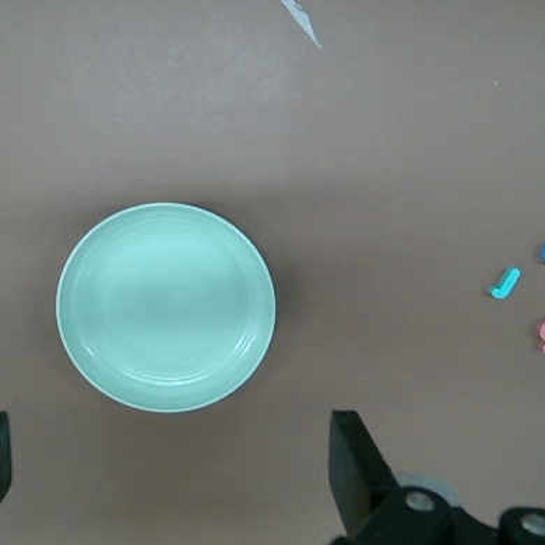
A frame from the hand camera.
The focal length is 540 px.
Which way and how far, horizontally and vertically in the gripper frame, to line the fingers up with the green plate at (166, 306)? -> left by 1.0 inches and down by 2.0 inches
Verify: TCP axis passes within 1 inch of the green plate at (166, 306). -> no
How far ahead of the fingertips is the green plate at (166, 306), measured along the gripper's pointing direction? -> 13.4 inches
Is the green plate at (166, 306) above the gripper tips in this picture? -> yes
